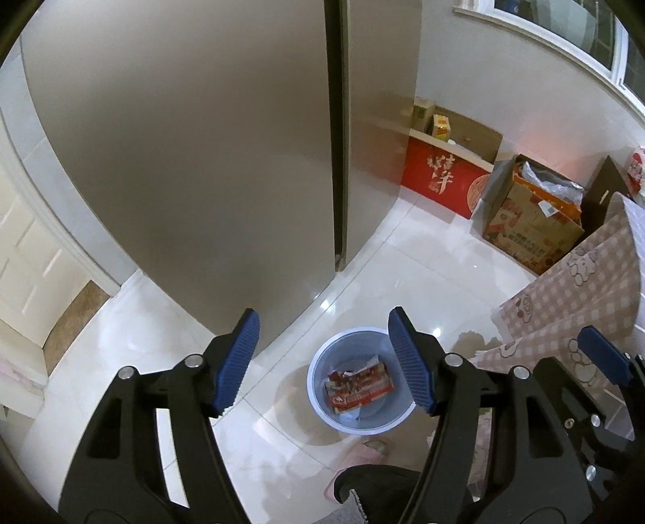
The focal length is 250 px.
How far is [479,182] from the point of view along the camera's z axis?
2.999 ft

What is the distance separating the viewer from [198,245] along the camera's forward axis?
1.049ft

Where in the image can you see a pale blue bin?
(323, 407)

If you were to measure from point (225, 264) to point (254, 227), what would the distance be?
80mm

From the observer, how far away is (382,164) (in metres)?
0.75

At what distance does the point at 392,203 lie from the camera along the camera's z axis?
3.524ft

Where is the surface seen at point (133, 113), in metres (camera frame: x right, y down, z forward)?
(-0.183, -0.129, 0.155)

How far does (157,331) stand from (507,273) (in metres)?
1.52

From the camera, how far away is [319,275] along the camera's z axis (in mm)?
759

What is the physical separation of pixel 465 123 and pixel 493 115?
155 mm

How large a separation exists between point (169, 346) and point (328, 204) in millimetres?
804

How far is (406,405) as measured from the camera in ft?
1.47

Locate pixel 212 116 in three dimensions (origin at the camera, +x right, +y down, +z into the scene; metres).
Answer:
(-0.130, -0.151, 0.233)

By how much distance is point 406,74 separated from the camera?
570 millimetres

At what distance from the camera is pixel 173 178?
0.773 ft

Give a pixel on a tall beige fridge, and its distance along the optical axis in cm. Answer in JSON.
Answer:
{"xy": [202, 161], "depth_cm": 25.6}

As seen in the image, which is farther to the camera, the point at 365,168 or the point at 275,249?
the point at 365,168

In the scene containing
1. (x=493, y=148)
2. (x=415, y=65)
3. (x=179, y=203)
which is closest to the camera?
(x=179, y=203)

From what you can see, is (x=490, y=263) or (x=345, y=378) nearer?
(x=345, y=378)
